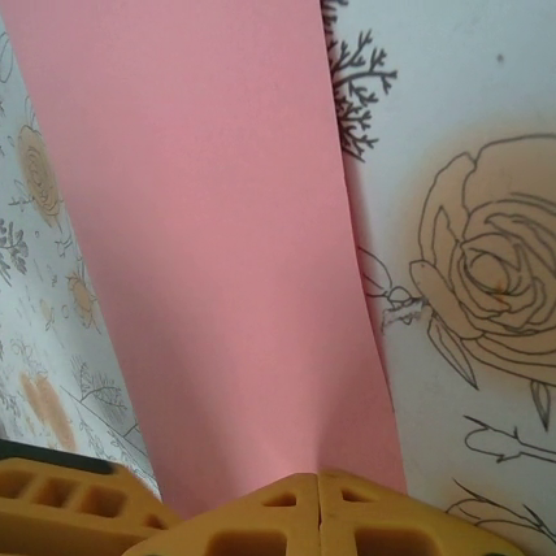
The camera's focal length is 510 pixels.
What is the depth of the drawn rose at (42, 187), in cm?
14.1
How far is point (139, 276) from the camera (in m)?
0.12
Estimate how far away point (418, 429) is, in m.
0.07
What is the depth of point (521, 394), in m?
0.06
